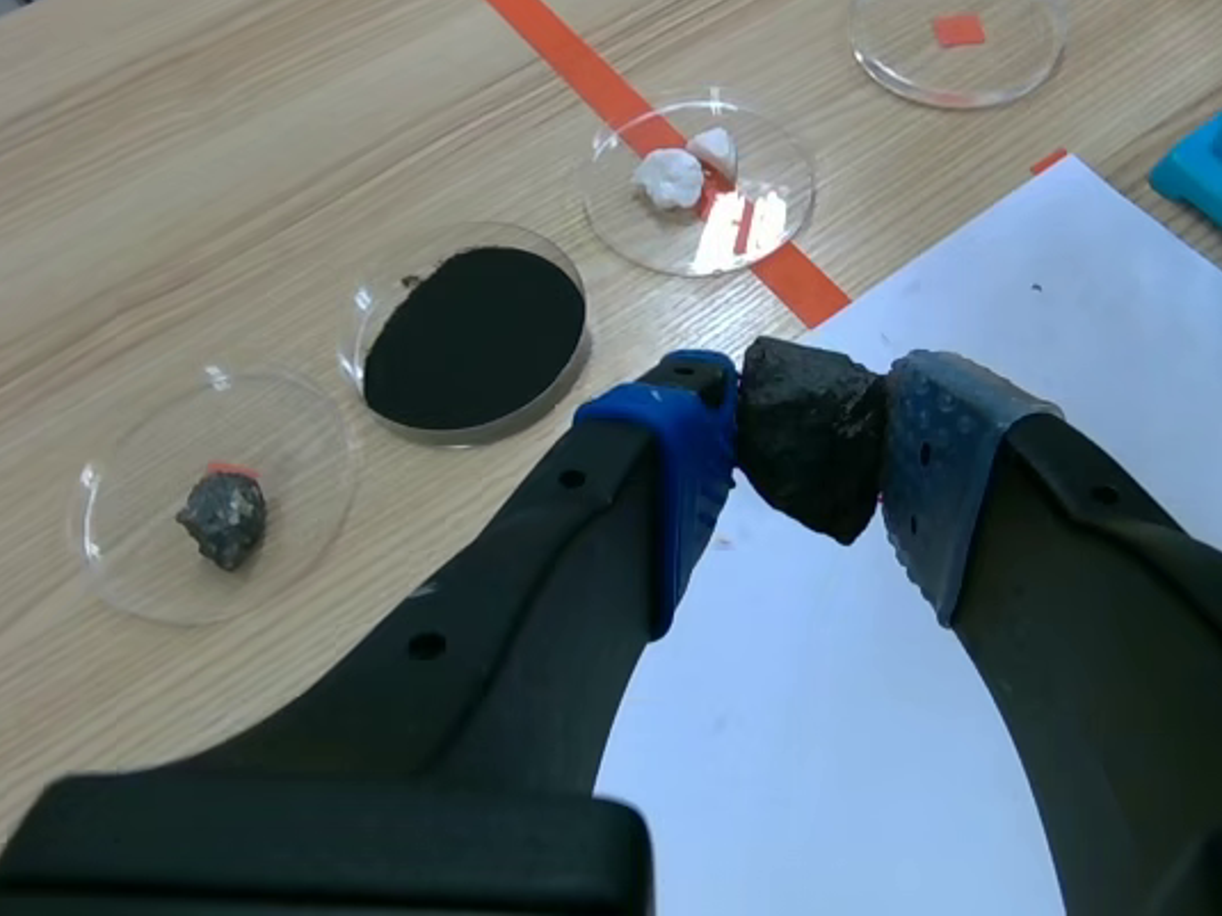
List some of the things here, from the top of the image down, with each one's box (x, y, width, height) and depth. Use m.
- orange tape strip: [932, 14, 55, 34], 0.392 m
- clear petri dish: [576, 87, 239, 189], 0.349 m
- white rock: [688, 128, 50, 55], 0.348 m
- white rock: [633, 148, 71, 62], 0.340 m
- clear petri dish: [338, 222, 251, 226], 0.321 m
- black powder: [363, 247, 222, 182], 0.320 m
- clear petri dish: [73, 365, 283, 261], 0.310 m

